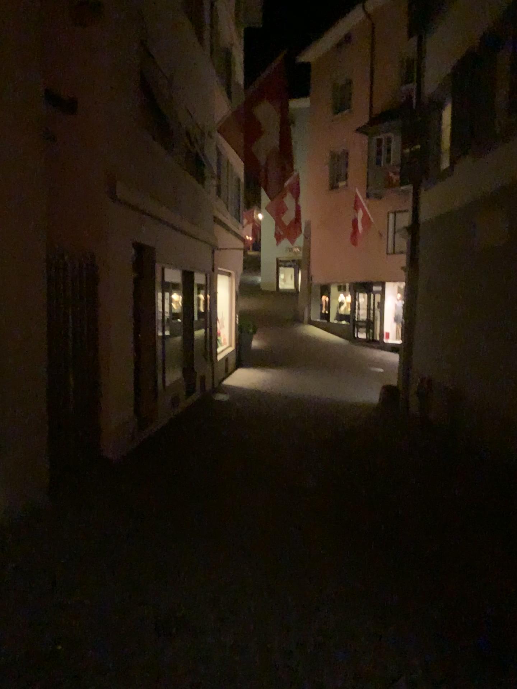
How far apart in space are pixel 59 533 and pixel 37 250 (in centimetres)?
212

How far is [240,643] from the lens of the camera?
2773mm

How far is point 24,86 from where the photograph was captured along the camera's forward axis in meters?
4.22

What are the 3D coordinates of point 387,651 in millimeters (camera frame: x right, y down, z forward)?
(624, 1506, 2738)

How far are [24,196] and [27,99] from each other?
722mm

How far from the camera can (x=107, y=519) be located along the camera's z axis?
4.23m

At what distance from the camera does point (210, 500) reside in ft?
15.6

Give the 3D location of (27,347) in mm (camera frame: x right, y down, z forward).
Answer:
(-1784, 79, 4426)

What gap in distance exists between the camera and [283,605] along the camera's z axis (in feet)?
10.3

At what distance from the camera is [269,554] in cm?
379

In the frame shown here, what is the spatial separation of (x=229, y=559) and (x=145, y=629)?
0.90 meters

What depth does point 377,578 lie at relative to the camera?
3498mm

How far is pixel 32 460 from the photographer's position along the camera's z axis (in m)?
4.51

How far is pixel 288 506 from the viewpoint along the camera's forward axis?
4.73 metres

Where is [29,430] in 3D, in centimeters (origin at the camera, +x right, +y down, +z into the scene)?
(-179, 74, 448)
